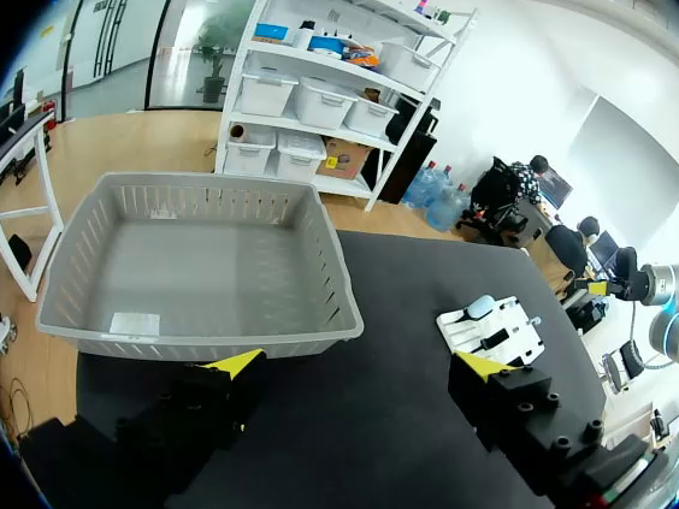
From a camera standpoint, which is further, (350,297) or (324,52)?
(324,52)

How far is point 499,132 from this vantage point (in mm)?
2065

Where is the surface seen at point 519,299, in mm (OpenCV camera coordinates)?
(460, 113, 526)

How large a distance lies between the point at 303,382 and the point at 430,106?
211.0 cm

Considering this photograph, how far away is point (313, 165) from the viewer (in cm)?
157.1

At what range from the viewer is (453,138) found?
2.091 meters

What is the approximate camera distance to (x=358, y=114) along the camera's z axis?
55.62 inches

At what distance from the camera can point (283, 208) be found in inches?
15.26

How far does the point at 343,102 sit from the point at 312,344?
4.549 feet

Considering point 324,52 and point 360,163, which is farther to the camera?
point 360,163

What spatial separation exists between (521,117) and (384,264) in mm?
2819

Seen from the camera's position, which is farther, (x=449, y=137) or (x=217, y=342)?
(x=449, y=137)

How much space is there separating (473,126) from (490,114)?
0.802 ft

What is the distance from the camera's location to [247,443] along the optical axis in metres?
0.179

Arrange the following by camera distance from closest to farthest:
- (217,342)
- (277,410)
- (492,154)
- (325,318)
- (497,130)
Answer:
(217,342) < (277,410) < (325,318) < (497,130) < (492,154)

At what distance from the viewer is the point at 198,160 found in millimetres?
1743

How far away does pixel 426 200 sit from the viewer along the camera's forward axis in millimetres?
2263

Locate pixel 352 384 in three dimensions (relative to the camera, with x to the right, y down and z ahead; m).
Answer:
(0.013, 0.148, 0.262)

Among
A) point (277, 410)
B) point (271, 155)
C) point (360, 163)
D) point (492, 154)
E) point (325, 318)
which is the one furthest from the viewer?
point (492, 154)

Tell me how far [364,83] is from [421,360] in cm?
191.4

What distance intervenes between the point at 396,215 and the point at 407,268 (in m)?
1.742

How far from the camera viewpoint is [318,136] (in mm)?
1700

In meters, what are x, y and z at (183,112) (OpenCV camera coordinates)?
(-1.928, -1.725, 2.301)
